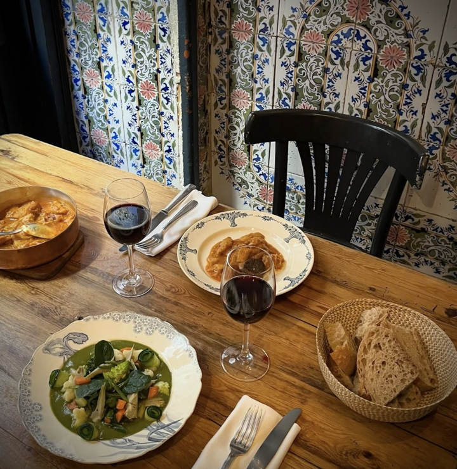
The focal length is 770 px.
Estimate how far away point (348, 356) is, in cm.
100.8
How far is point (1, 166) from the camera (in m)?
1.514
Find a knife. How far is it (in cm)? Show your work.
Pixel: (167, 210)
Edge pixels: (121, 251), (193, 185)
Apparent size = sqrt((193 - 121)**2 + (251 - 185)**2) = 98 px
Real size ~ 17.3 cm
Depth = focal length * real size / apparent size = 770 * 17.3 / 98 = 135.9 cm
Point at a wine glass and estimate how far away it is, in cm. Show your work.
Pixel: (247, 307)
Edge pixels: (244, 380), (249, 246)
Apparent size = sqrt((249 - 244)**2 + (380 - 246)**2) = 134 px
Real size ~ 17.4 cm
Depth = focal length * real size / apparent size = 770 * 17.4 / 134 = 100.0 cm
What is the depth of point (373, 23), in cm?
165.5
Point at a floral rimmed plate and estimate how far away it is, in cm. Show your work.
Pixel: (89, 336)
Edge pixels: (20, 414), (195, 358)
Apparent size = sqrt((195 - 20)**2 + (414 - 358)**2) = 184 px
Real size ~ 24.1 cm
Depth = focal length * real size / apparent size = 770 * 24.1 / 184 = 100.9 cm
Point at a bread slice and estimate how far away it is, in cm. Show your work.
Pixel: (383, 366)
Edge pixels: (376, 326), (390, 401)
Apparent size = sqrt((390 - 376)**2 + (401 - 326)**2) = 76 px
Real size ~ 9.7 cm
Depth = focal length * real size / apparent size = 770 * 9.7 / 76 = 98.3 cm
